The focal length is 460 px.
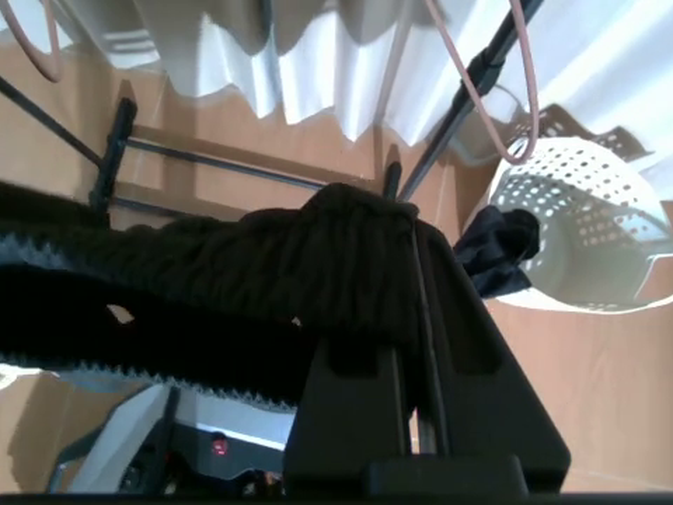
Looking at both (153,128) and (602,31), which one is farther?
(153,128)

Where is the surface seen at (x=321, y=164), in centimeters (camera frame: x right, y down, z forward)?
(-3.8, -24.6, 128.2)

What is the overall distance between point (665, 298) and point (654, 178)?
472 mm

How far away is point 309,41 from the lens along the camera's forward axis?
3.048ft

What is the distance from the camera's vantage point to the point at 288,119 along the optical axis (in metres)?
1.236

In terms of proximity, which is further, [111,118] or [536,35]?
[111,118]

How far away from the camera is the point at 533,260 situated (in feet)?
4.148

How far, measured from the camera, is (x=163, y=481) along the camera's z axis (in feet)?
3.077

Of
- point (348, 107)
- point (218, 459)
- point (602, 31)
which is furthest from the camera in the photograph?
point (348, 107)

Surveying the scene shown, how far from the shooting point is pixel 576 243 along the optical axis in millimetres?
1220

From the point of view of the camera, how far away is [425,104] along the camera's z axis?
1.035 m

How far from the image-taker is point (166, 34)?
1012 mm

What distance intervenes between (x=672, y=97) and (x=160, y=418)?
46.67 inches

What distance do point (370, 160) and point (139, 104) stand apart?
2.167 ft

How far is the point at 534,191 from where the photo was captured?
48.23 inches

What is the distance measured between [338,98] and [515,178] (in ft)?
1.664

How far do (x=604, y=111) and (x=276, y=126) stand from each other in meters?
0.822

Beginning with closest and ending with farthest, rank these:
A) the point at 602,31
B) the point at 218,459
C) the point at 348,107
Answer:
the point at 602,31 < the point at 218,459 < the point at 348,107

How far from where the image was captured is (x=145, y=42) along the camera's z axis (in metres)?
1.188

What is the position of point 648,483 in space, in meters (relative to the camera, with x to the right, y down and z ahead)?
(0.855, 0.633, 1.188)

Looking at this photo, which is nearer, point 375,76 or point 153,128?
point 375,76

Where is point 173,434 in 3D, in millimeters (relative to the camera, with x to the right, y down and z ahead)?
(-327, 365, 932)

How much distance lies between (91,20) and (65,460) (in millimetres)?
957
